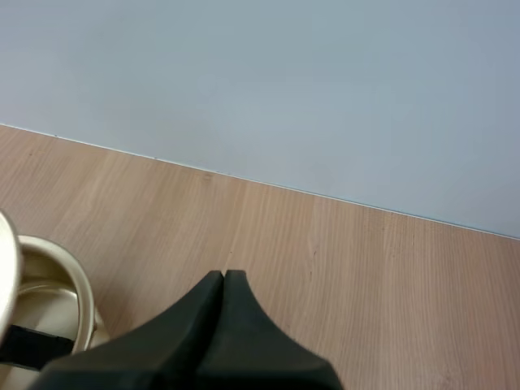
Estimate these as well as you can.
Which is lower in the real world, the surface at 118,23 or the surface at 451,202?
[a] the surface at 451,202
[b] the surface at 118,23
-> a
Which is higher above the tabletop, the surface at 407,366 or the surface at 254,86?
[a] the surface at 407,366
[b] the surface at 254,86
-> b
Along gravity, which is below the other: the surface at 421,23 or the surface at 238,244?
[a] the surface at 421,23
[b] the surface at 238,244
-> b
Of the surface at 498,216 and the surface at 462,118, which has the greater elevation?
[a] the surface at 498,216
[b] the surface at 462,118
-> b
